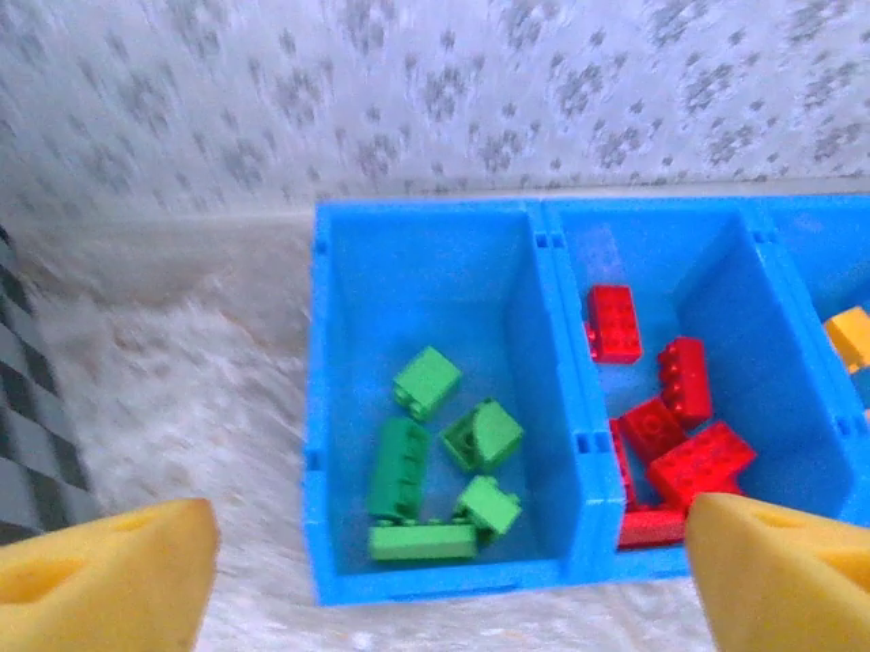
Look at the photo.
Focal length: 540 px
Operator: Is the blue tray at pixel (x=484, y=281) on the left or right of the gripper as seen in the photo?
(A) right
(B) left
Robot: (A) right
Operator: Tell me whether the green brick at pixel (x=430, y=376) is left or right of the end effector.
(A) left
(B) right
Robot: (A) left
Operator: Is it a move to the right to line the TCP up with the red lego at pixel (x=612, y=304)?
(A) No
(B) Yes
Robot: (B) Yes
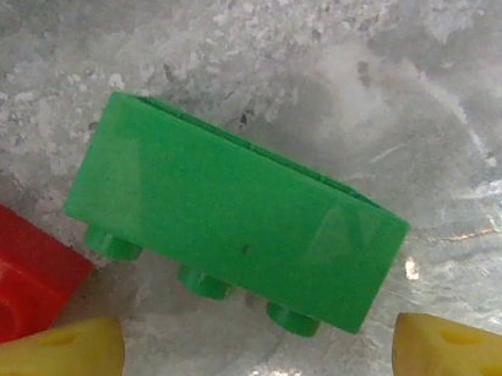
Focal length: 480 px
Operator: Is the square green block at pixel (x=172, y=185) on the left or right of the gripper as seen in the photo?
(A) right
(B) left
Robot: (B) left
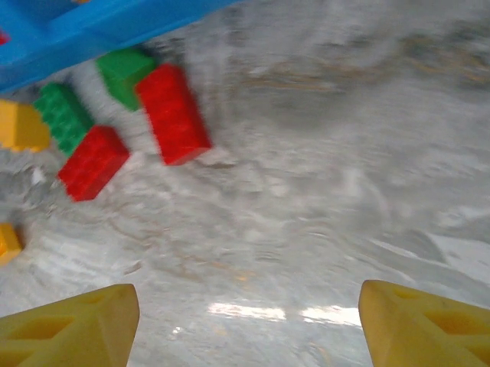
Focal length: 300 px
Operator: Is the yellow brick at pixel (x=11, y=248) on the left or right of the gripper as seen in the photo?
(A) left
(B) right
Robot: (A) left
